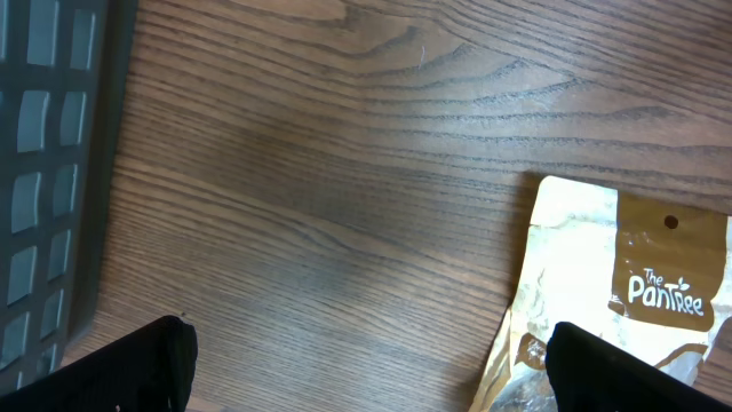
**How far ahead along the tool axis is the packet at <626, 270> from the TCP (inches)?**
Estimated 3.6 inches.

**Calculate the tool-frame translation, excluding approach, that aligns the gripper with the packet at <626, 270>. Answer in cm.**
You'd move 13.9 centimetres to the right and 4.5 centimetres down.

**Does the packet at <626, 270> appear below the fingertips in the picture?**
No.

